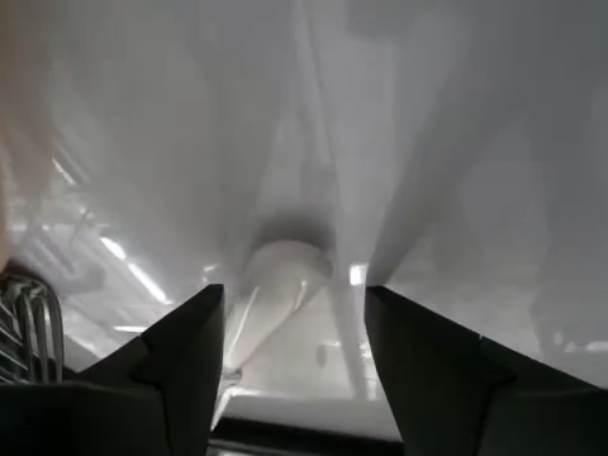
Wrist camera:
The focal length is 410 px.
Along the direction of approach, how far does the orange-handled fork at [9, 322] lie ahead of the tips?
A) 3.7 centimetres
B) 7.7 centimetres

A

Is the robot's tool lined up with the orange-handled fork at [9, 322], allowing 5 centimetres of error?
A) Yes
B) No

B

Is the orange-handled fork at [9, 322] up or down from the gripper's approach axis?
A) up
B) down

B

